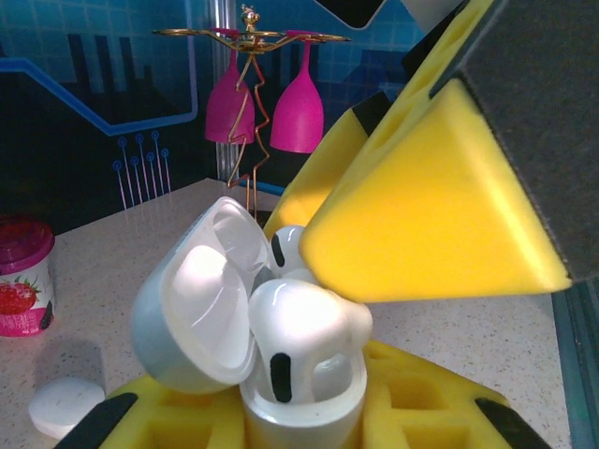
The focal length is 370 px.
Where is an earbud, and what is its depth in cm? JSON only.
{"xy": [302, 325], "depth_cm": 6.0}
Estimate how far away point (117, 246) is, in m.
0.564
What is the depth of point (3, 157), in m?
0.496
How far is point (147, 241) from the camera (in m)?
0.580
